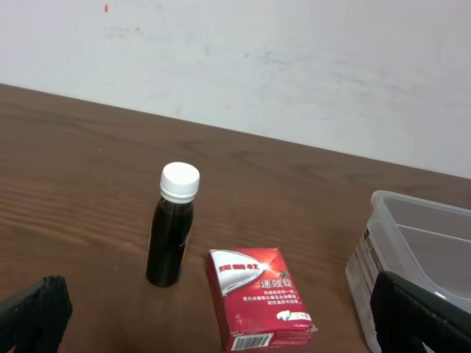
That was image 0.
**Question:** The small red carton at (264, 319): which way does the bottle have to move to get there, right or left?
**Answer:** Right

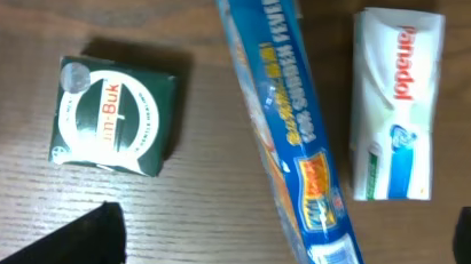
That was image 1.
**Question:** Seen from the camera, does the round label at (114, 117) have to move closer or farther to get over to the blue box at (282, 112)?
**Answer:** Closer

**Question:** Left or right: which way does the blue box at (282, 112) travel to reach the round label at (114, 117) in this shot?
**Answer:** Left

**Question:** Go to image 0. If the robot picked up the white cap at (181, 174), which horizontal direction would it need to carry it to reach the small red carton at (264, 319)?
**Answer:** Right

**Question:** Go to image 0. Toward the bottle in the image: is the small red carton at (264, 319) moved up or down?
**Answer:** Up

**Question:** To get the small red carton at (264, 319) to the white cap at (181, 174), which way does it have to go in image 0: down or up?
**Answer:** Up

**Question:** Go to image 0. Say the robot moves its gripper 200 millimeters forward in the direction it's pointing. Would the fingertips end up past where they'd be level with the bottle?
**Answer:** Yes

